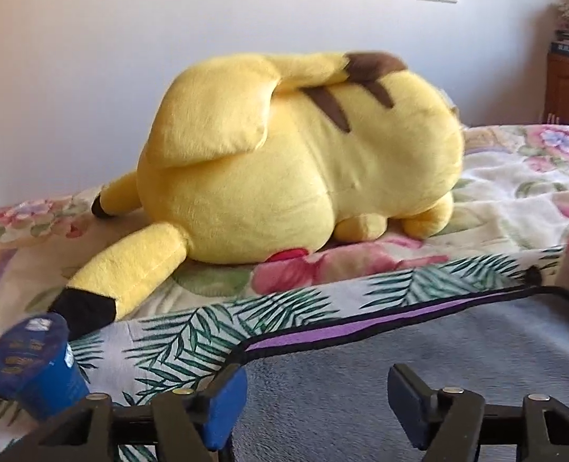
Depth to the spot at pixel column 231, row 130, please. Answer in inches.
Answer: 13.8 in, roughly.
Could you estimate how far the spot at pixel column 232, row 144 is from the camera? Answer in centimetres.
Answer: Approximately 35.1 cm.
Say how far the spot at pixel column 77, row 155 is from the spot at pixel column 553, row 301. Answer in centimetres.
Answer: Just about 153.4 cm.
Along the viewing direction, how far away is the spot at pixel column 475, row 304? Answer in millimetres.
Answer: The camera is 285 mm from the spot at pixel column 475, row 304.
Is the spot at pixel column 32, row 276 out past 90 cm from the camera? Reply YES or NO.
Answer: NO
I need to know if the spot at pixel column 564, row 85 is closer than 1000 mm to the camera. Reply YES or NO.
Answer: NO
